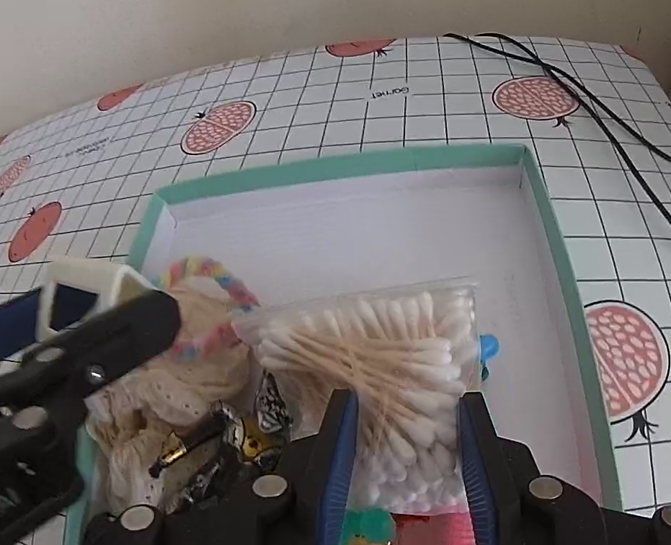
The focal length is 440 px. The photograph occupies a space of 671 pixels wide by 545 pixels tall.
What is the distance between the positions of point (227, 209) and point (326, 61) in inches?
7.73

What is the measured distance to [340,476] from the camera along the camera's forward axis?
0.290 feet

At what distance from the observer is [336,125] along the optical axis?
31.5 cm

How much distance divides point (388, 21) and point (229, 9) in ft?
0.59

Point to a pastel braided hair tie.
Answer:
(210,275)

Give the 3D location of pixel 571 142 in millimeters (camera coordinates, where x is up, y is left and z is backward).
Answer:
(90, -156, -259)

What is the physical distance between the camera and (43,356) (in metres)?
0.09

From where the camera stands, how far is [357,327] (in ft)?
0.45

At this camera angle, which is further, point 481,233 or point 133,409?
point 481,233

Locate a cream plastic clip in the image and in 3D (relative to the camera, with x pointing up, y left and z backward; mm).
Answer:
(86,283), at (-3, 84, -132)

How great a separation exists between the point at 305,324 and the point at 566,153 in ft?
0.71

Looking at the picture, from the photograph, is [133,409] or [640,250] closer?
[133,409]

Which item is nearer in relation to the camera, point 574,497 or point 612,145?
point 574,497

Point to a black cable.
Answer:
[645, 146]

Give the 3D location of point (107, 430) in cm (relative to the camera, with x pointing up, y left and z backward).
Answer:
(-7.4, 11.4, -18.8)

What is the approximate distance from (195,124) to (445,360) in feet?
1.08

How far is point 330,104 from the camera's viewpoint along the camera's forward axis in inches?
13.20

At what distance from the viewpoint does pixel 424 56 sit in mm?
354

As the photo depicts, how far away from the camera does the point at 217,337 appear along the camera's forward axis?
0.18 metres

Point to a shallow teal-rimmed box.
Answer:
(336, 168)

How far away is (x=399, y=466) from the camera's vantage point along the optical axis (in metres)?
0.11
